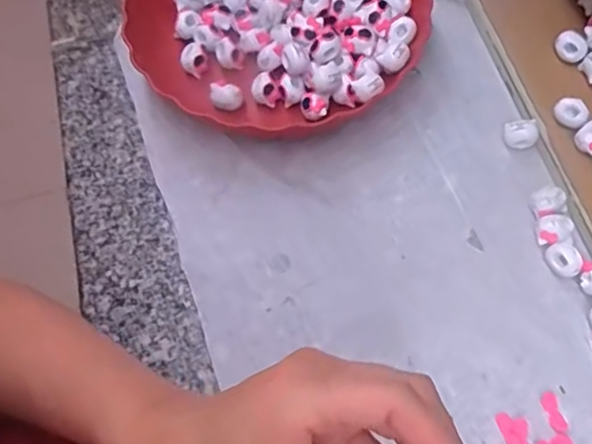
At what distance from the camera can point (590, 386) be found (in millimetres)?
376

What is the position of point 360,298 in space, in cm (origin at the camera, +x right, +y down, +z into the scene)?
(4.6, 5.4, 41.4)

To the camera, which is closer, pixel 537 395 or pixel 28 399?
pixel 28 399

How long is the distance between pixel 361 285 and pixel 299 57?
0.188 metres

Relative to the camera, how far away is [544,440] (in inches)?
14.26

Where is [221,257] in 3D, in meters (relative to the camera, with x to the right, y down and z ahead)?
(-0.055, 0.026, 0.436)

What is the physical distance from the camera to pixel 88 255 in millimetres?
444

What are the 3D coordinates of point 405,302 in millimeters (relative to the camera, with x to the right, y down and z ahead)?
(78, 57, 412)

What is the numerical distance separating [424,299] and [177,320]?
176mm

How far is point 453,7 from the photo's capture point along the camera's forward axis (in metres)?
0.522

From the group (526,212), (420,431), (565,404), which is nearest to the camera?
(420,431)

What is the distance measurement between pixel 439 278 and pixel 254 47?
0.827 feet

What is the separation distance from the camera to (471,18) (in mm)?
515

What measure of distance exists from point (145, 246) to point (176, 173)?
63 mm

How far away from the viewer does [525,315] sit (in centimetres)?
40.0

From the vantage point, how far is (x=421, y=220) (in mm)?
439

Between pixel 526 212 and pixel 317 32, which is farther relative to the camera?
pixel 317 32

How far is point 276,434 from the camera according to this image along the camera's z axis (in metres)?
0.208

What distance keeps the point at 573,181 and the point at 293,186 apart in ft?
0.706

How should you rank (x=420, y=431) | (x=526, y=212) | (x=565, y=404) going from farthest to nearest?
(x=526, y=212) > (x=565, y=404) > (x=420, y=431)

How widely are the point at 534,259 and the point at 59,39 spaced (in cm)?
45.1

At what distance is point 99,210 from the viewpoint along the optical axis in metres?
0.461

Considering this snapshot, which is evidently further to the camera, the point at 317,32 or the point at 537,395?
the point at 317,32
